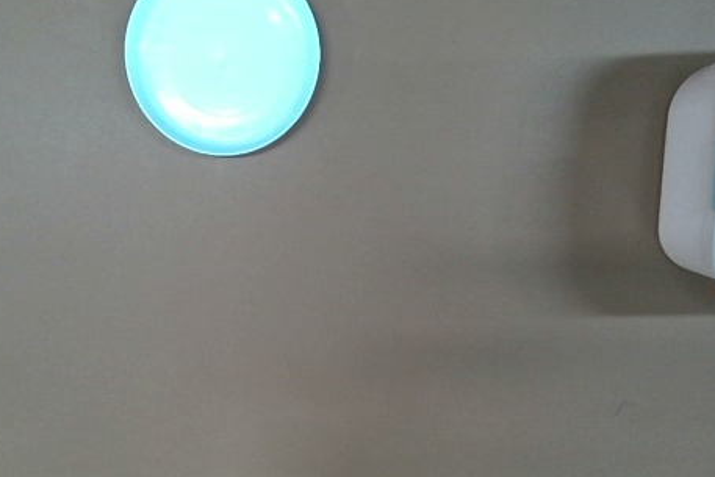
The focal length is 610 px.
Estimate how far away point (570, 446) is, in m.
0.662
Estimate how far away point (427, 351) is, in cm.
64.2
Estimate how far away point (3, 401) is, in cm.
66.0
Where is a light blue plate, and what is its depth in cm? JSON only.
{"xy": [224, 33], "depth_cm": 57.6}
